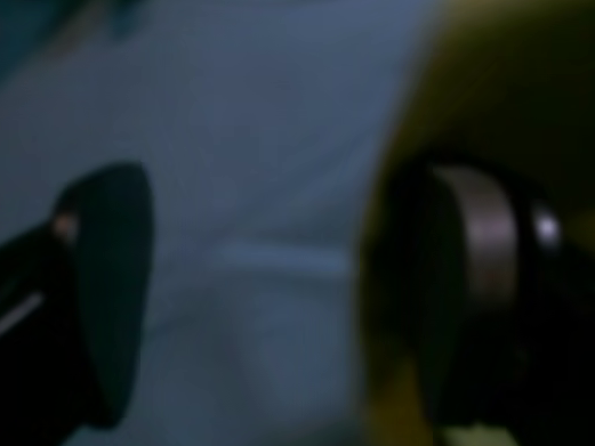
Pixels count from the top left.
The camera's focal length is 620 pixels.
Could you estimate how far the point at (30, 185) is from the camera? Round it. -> The depth is 12 inches.
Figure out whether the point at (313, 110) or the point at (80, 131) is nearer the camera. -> That would be the point at (313, 110).
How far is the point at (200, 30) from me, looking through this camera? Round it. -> Around 11 inches.
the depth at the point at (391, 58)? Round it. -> It's 9 inches away.
